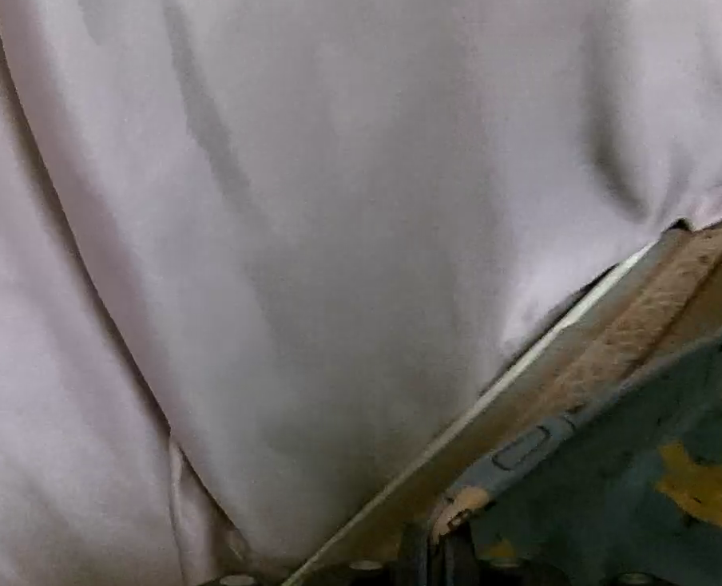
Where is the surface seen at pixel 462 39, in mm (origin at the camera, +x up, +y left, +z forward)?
(113, -41, 243)

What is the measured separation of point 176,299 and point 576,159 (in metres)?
0.26

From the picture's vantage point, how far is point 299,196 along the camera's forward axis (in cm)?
22.6

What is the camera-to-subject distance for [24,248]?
16.6 centimetres

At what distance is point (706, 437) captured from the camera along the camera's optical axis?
10.71 inches

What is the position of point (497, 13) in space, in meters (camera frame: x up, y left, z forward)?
(0.131, -0.058, 0.248)

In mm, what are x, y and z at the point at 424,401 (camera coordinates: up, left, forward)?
(-62, -36, 335)

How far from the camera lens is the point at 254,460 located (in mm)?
268

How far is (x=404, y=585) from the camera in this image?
0.311 feet

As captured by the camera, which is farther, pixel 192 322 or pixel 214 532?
pixel 214 532

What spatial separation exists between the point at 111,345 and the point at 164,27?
11.2cm

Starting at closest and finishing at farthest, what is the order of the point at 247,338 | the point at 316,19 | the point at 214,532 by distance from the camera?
the point at 316,19, the point at 247,338, the point at 214,532

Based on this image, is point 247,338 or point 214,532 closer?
point 247,338

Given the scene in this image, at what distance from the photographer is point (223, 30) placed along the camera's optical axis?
17.4 centimetres

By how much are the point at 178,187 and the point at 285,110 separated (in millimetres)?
46

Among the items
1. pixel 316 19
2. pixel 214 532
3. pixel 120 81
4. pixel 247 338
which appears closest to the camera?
pixel 120 81

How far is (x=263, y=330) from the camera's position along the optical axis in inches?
9.56

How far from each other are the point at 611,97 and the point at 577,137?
38mm

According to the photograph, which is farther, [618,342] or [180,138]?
[618,342]

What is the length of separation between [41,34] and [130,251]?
0.261 ft

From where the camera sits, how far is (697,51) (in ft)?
1.14

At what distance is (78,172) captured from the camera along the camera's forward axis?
0.17 meters

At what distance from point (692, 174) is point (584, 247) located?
0.401ft
